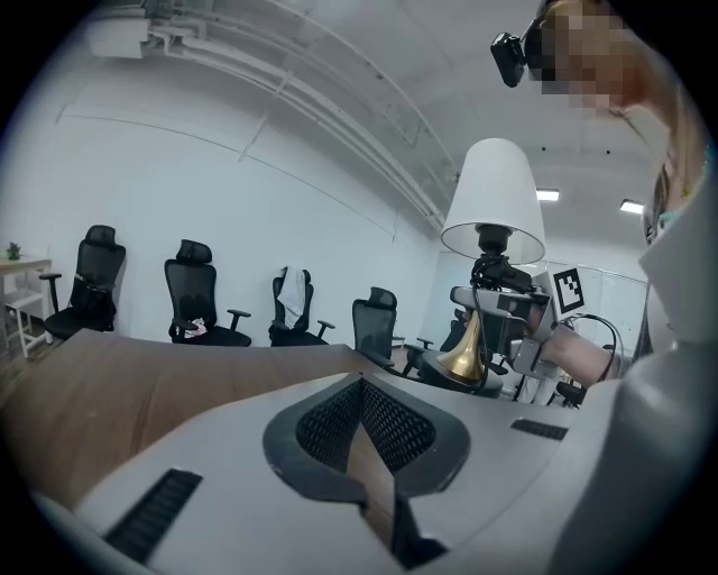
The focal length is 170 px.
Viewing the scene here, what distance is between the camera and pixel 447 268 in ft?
11.135

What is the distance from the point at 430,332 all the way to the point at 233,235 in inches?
146.22

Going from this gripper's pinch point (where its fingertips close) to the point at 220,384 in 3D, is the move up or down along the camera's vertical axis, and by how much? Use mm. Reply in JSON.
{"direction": "down", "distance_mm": 209}

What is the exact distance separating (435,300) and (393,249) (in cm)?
152.4

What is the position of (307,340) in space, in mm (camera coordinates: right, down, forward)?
(-525, 524, 1668)

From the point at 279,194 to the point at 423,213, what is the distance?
7.744 ft

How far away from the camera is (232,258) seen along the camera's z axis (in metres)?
1.409

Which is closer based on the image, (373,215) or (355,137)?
(355,137)

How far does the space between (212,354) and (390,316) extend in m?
1.340

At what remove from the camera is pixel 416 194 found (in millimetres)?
2396

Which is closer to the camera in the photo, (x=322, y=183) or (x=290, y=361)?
(x=290, y=361)

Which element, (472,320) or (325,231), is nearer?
(472,320)

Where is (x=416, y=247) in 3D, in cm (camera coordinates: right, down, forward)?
(119.7, -88.1, 336.0)

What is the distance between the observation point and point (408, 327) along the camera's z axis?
11.391 feet

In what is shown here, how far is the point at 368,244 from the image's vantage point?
8.194 feet

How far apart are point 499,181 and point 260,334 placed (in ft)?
6.684

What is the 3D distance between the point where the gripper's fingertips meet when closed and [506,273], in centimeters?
20.6

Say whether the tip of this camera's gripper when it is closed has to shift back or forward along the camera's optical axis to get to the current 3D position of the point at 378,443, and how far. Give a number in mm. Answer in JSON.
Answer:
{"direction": "back", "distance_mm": 28}

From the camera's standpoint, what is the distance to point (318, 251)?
1.992m

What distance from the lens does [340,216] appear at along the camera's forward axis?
211.8 cm

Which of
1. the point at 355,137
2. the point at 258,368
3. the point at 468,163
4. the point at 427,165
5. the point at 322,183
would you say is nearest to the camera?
the point at 468,163

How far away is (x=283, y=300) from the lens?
162.6 centimetres

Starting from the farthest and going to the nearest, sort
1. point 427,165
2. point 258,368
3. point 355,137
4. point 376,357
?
point 427,165, point 355,137, point 376,357, point 258,368

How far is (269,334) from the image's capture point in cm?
158.2

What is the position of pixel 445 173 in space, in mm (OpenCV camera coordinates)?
(1664, -2236, 2668)

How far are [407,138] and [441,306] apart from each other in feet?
10.030

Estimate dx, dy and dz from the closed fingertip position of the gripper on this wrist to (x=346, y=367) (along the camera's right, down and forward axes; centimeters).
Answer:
(-6.5, 29.0, 60.0)
